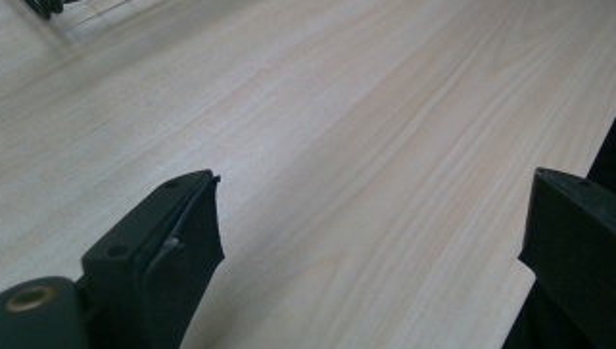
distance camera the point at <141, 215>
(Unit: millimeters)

The distance between the lens and the point at <141, 215> is 81 millimeters.

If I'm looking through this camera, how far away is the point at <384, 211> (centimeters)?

From where the picture was taken, the point at <384, 211> is about 16.8 centimeters away.

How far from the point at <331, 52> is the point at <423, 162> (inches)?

The estimated distance from the point at <331, 52> to the point at <423, 162> is 2.6 inches.

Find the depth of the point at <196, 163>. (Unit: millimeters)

The estimated depth of the point at <196, 163> from the camera is 156 millimeters.

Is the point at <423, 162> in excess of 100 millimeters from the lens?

Yes

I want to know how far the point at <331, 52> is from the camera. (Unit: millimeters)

The camera is separated from the point at <331, 52> by 194 millimeters.

